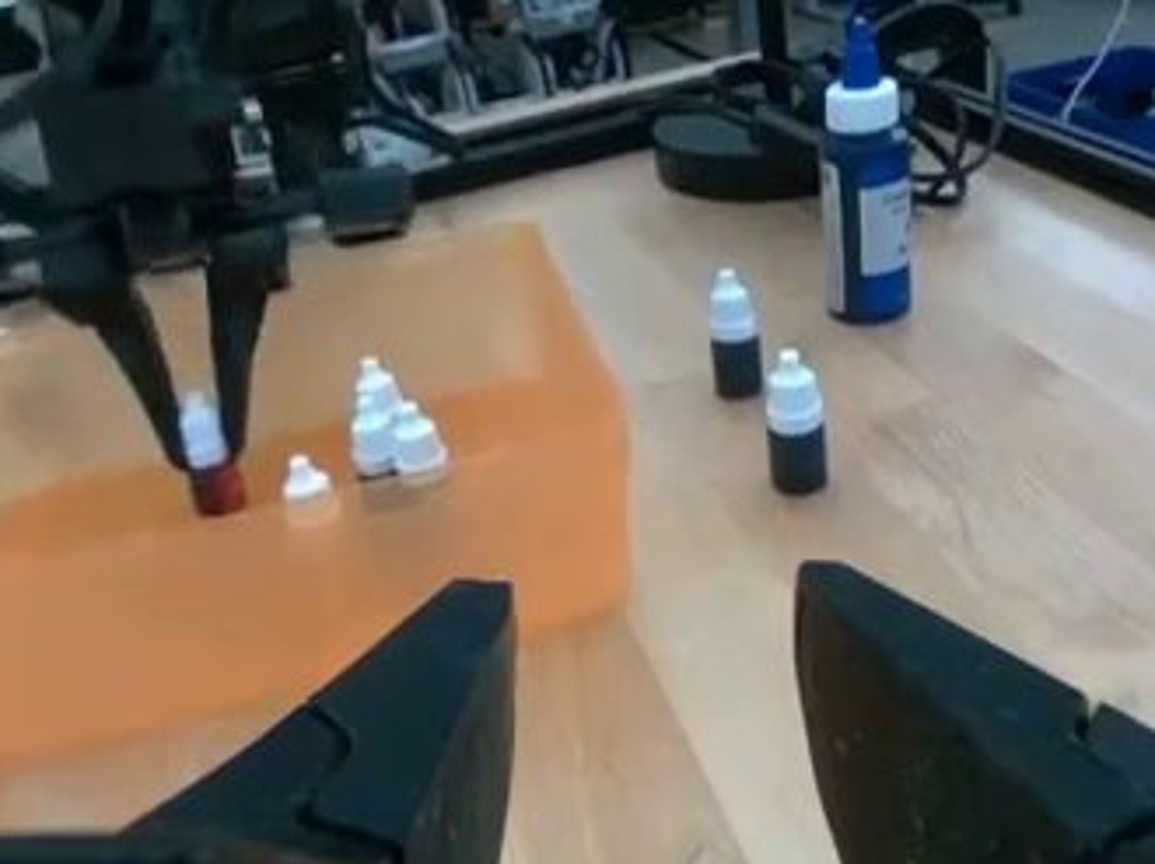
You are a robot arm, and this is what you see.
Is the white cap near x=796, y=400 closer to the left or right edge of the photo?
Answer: right
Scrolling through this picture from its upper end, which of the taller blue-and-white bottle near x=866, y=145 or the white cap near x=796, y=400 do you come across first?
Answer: the taller blue-and-white bottle
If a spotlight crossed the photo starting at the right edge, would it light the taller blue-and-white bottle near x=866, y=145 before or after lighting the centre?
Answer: before
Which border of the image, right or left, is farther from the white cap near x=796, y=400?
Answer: left
